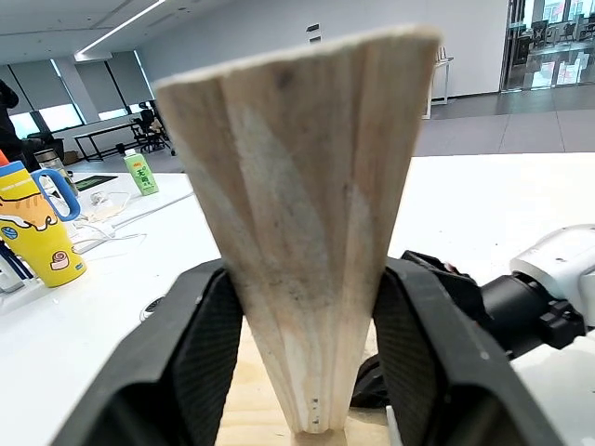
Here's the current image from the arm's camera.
Q: The spot at pixel (46, 291) is how far from the camera, in m? Tell me briefly.
A: Its depth is about 0.401 meters.
Q: How far back from the lens is the spot at pixel (200, 313), in m? Tell me briefly.
A: I'd say 0.061 meters.
Q: Please report the distance between the lens and the spot at pixel (554, 167). Report lengths in m. Tell me briefly.
A: The depth is 0.462 meters.
Q: Checking: how far is the spot at pixel (67, 253) from the spot at pixel (571, 271), in m? Tell me briefly.
A: The distance is about 0.554 meters.
Q: The spot at pixel (109, 245) or the spot at pixel (571, 271), farther from camera? Tell me briefly.
A: The spot at pixel (109, 245).
Q: What's the range from the camera to the spot at pixel (67, 253), in m? Tell me briefly.
A: About 0.407 meters.
